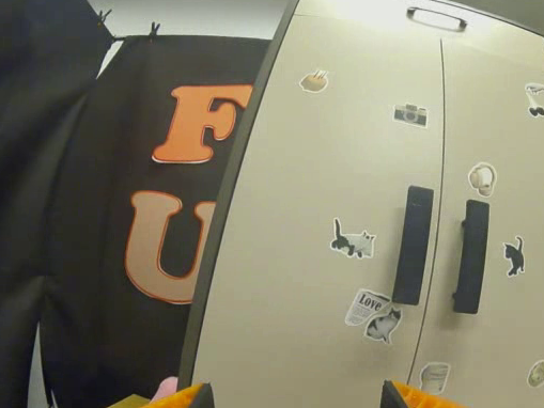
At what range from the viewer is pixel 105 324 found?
881 mm

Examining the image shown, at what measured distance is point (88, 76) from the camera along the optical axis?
0.908 meters

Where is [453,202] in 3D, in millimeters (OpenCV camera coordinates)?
(230, -5, 391)

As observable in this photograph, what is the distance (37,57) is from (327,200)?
0.826 meters

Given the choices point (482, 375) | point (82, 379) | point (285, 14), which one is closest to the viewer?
point (482, 375)

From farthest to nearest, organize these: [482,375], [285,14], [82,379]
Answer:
[82,379] → [285,14] → [482,375]

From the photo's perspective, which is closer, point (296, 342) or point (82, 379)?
point (296, 342)

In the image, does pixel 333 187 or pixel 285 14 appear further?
pixel 285 14

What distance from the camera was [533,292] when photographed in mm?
343

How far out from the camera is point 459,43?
0.458 metres

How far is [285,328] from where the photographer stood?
0.382 m

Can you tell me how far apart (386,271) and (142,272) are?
725 millimetres

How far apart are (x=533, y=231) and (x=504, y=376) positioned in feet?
0.758

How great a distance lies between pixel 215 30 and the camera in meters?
1.143

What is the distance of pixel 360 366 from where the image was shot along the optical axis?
1.177 ft

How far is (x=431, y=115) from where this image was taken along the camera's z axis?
42.5 cm

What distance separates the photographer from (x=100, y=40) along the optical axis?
0.913 metres

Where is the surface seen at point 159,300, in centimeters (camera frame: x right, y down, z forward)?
(-31.5, 29.8, 87.5)

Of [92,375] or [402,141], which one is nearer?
[402,141]

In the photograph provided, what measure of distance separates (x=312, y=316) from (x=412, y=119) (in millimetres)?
322

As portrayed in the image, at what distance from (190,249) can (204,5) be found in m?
1.100

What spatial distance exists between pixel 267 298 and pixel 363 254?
130mm

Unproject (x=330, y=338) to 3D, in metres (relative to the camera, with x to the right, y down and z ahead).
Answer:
(0.068, 0.180, 0.372)
